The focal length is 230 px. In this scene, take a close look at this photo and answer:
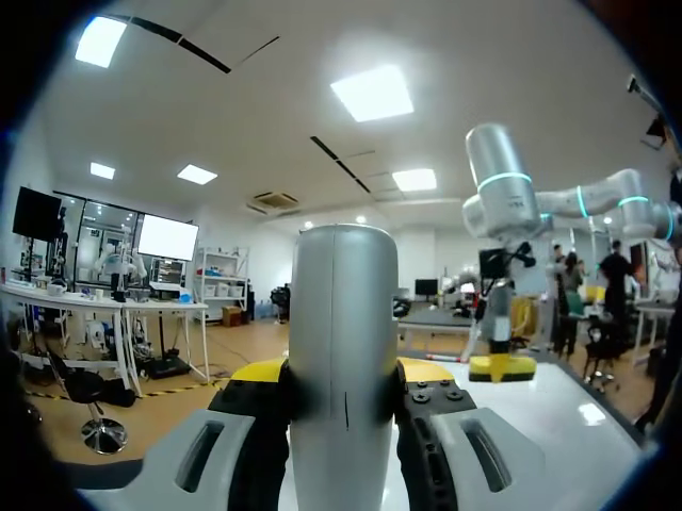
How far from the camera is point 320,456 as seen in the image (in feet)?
0.224

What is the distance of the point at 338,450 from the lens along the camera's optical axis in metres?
0.068

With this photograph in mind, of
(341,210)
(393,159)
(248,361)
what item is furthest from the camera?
(341,210)

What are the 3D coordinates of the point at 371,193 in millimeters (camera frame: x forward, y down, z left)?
(3846, -1251, -440)

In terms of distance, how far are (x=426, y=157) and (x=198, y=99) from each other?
9.072 feet

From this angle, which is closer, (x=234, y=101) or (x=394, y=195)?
(x=234, y=101)

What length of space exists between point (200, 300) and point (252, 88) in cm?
380.0

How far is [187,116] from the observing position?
5.216ft

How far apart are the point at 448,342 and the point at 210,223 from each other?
5.157m

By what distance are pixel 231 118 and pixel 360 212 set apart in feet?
10.832

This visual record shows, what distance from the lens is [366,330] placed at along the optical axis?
3.15 inches

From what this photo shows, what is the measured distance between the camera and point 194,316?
387.3 centimetres

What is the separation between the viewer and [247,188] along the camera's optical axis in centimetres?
361.1

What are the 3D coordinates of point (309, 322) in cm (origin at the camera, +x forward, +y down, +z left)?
(8.2, 2.2, 1.4)

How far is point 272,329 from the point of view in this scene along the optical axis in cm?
419.0

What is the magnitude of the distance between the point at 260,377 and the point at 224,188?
14.149 feet

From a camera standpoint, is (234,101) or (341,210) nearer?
(234,101)

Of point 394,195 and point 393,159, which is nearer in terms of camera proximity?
point 393,159

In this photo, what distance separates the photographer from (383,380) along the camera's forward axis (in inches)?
3.14

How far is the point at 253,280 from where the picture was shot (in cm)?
504.5

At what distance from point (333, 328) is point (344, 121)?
2.470 metres

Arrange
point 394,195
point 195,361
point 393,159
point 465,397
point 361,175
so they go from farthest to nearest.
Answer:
point 394,195 > point 361,175 > point 393,159 > point 195,361 > point 465,397

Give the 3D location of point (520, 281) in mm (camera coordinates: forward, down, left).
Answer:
(228, 23, -225)
